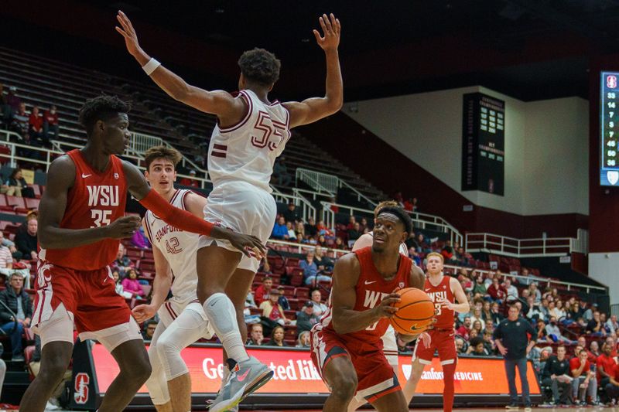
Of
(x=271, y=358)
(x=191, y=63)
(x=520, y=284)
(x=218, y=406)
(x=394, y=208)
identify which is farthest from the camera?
(x=191, y=63)

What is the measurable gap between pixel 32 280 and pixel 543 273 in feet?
68.9

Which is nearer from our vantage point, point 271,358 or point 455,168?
point 271,358

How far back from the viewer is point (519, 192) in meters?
32.9

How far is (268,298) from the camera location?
52.7 feet

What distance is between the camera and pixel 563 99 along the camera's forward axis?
105ft

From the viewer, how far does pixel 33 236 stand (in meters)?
13.8

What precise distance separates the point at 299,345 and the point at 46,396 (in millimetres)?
9892

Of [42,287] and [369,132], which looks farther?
[369,132]

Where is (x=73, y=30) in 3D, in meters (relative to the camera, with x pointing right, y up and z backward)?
(-7.36, 5.49, -27.48)

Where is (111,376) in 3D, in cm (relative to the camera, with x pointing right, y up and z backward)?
(-242, -208, -1075)

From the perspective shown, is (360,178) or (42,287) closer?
(42,287)

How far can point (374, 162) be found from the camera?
110 feet

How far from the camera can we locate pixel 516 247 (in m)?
31.8

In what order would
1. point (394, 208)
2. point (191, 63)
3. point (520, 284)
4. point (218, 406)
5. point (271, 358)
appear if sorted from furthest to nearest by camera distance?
point (191, 63)
point (520, 284)
point (271, 358)
point (394, 208)
point (218, 406)

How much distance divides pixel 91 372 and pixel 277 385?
10.1ft

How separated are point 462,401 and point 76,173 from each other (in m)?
11.5

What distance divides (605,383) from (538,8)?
11155mm

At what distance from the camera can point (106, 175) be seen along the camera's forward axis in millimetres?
5410

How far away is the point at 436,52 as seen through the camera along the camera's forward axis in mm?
30891

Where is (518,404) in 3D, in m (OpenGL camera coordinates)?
(3.85, -3.67, -16.25)

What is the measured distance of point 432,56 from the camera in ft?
102

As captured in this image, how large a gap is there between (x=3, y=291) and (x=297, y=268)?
8044 millimetres
